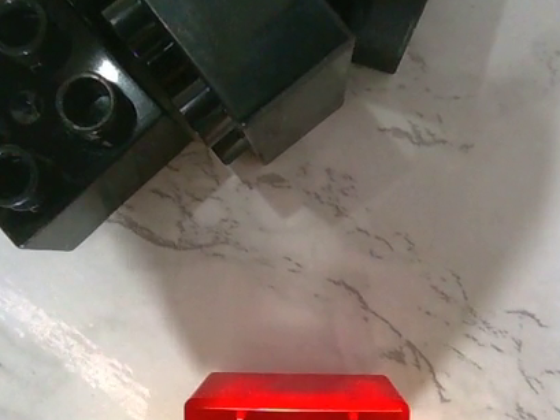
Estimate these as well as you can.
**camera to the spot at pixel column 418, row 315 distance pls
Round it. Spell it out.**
ten centimetres

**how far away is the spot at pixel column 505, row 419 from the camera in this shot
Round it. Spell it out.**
ten centimetres

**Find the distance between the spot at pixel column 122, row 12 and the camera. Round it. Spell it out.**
eight centimetres

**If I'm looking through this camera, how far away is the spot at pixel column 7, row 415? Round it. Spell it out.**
ten centimetres

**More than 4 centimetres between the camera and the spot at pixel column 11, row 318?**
yes

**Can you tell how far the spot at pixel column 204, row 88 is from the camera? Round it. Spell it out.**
seven centimetres

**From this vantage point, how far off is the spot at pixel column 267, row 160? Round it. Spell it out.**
ten centimetres

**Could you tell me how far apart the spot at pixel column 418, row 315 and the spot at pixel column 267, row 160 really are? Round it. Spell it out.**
four centimetres

